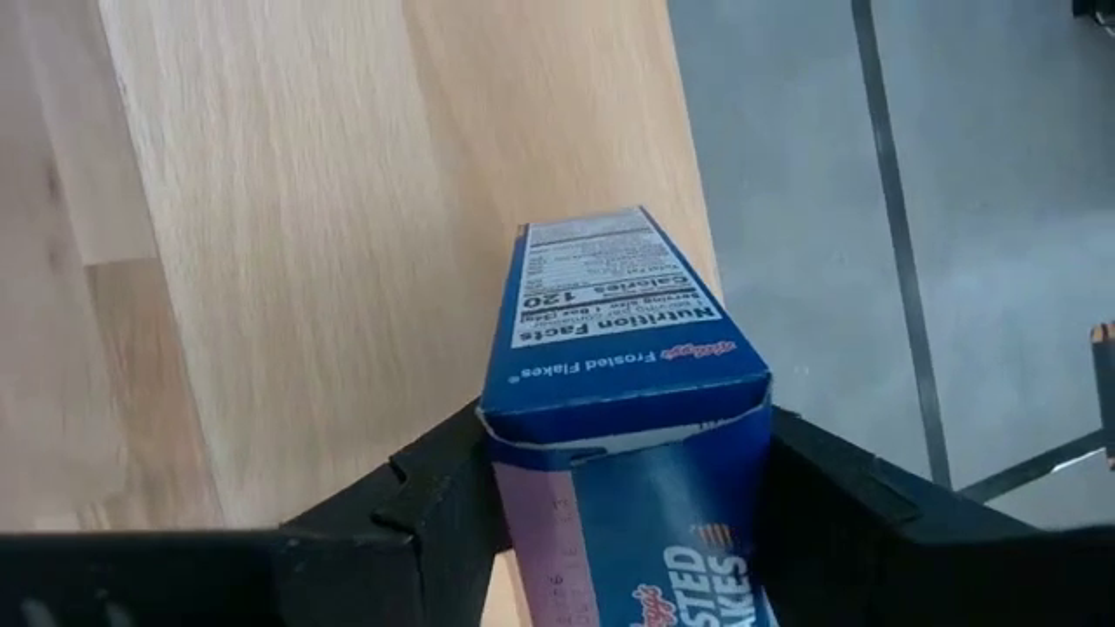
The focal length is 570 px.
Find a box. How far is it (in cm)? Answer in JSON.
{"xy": [624, 399], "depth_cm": 7.9}
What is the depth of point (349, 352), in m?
0.188
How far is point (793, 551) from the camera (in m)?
0.078
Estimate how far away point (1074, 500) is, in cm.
191.4
